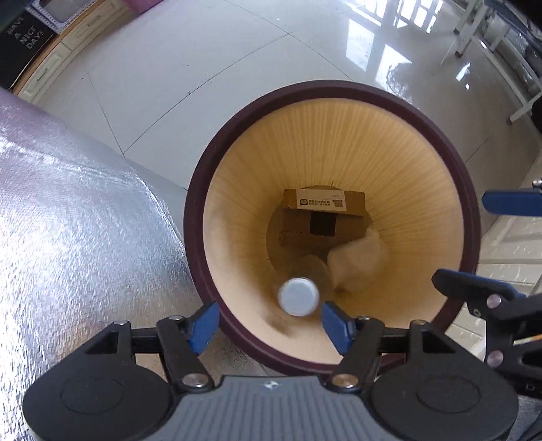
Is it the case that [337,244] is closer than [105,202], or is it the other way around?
[105,202]

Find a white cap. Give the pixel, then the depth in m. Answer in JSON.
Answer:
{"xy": [298, 296], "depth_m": 0.235}

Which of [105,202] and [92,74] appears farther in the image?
[92,74]

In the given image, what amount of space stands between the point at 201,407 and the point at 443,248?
0.252 meters

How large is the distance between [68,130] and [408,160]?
1.536ft

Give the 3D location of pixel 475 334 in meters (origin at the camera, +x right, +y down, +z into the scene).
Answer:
(0.356, 0.152, 0.315)

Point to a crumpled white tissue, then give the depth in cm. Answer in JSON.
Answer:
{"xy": [358, 259], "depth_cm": 35.5}

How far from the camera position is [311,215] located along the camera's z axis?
1.285 feet

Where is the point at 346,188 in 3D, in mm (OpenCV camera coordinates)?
(119, -94, 385)

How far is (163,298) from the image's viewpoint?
0.835 ft

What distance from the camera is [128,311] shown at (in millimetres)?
196

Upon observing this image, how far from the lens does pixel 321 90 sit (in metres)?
0.188

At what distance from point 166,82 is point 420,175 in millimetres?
985

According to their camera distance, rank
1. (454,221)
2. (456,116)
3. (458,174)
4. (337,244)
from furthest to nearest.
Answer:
(456,116)
(337,244)
(454,221)
(458,174)

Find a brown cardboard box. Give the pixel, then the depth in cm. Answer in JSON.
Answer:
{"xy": [323, 215], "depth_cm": 38.8}

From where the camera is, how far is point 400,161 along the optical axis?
238 mm

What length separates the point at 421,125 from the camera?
0.596ft

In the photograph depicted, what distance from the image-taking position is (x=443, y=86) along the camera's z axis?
65.9 centimetres

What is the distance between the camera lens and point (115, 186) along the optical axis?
289 millimetres

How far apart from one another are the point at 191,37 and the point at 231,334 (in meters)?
1.207
